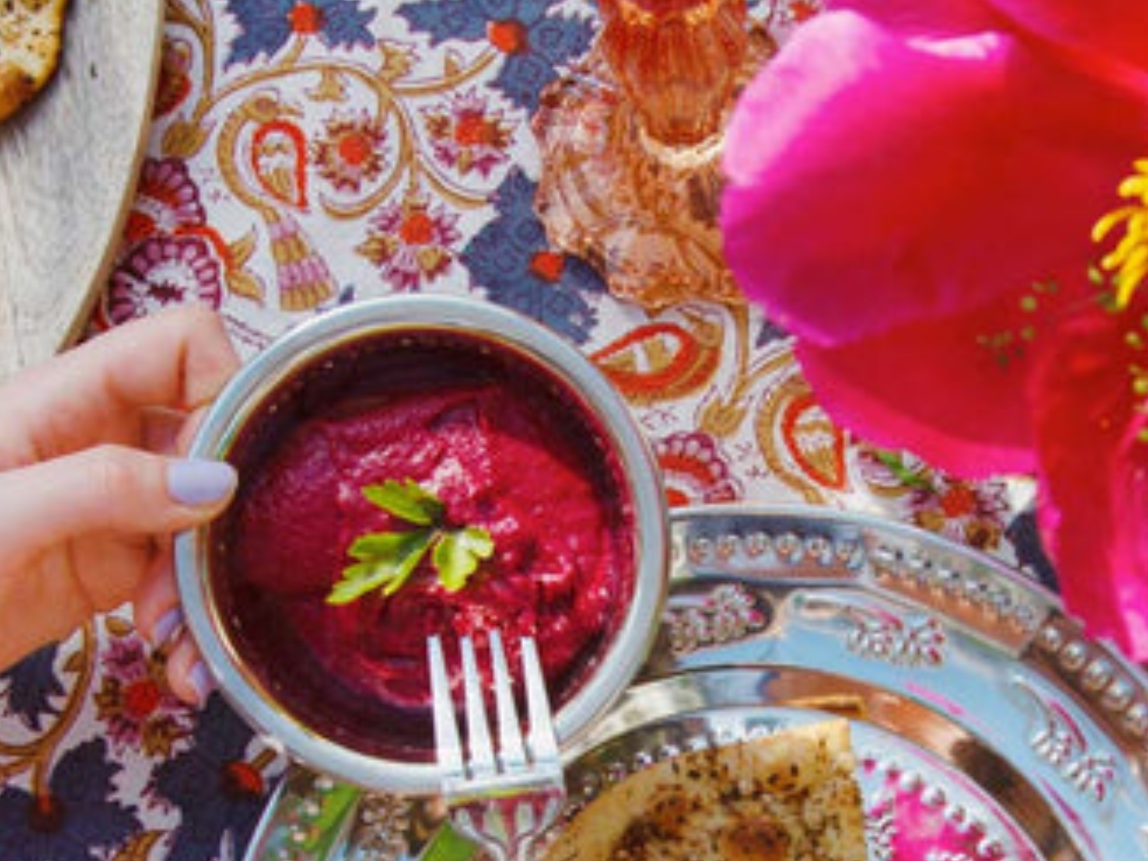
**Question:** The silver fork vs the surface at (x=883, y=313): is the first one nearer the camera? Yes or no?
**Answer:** No

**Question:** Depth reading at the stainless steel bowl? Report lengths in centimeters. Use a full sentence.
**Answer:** From the lens, the stainless steel bowl is about 62.3 centimeters away.

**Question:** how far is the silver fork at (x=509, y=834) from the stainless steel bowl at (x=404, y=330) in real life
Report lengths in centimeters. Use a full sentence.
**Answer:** The distance of the stainless steel bowl at (x=404, y=330) from the silver fork at (x=509, y=834) is about 11.7 centimeters.

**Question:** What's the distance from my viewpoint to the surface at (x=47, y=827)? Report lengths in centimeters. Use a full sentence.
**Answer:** Looking through the camera, the surface at (x=47, y=827) is about 67.3 centimeters away.

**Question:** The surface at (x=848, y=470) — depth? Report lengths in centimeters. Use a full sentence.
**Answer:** The picture puts the surface at (x=848, y=470) at a depth of 67.6 centimeters.

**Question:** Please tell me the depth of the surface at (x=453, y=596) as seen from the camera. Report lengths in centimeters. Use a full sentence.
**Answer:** The distance from the camera to the surface at (x=453, y=596) is 62.2 centimeters.

